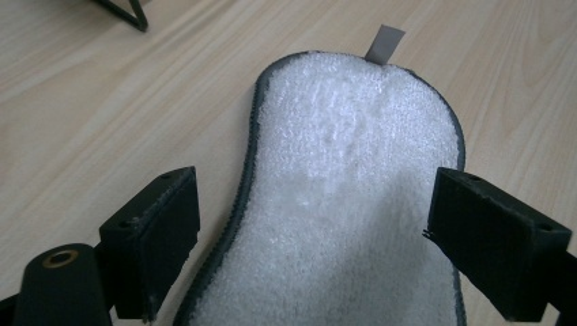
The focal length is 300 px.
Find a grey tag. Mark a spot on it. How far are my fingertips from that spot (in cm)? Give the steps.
Where the fingertips would meet: pixel (313, 182), depth: about 11.4 cm
Grey tag: pixel (389, 35), depth: about 13.6 cm
Forward = object depth - fingertip depth = 13.6 - 11.4 = 2.2 cm
Right of the fingertips: about 3.7 cm
Down from the fingertips: about -6.6 cm
Total distance = sqrt(forward^2 + right^2 + down^2) = sqrt(2.2^2 + 3.7^2 + (-6.6)^2) = 7.9 cm
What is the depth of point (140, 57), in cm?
14.6
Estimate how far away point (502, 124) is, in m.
0.156
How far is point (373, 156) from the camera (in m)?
0.126
